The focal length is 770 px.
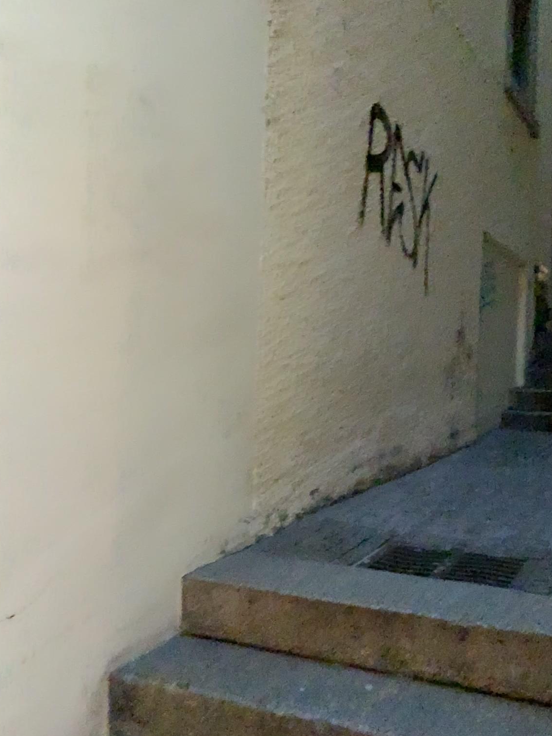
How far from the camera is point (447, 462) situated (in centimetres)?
469

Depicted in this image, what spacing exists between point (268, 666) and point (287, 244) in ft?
5.04

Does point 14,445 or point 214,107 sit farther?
point 214,107

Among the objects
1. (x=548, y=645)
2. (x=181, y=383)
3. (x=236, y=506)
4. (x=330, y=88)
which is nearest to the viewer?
(x=548, y=645)

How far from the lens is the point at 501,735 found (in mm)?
1714

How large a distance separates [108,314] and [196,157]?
0.64 m

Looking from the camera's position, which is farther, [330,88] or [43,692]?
[330,88]

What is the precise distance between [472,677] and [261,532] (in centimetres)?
108

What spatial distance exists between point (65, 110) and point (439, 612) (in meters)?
1.58

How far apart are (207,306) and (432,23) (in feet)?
9.29

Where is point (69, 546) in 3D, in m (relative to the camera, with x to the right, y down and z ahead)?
(-0.52, 0.45, 1.92)

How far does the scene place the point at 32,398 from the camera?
180cm

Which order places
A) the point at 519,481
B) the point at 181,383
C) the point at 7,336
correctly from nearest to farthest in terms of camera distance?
the point at 7,336 < the point at 181,383 < the point at 519,481

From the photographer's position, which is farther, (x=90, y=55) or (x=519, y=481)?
(x=519, y=481)

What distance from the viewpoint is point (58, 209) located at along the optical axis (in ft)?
6.10

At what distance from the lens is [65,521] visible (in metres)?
1.91

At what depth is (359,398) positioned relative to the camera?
11.8 feet

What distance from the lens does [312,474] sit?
3.19 m

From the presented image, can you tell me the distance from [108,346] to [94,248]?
258 millimetres

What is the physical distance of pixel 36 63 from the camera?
1.78m

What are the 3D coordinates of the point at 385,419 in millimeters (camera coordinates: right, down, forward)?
(554, 262, 3925)

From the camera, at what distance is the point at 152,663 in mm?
2108

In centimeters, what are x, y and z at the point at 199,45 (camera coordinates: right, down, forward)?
(-23, -99, 239)
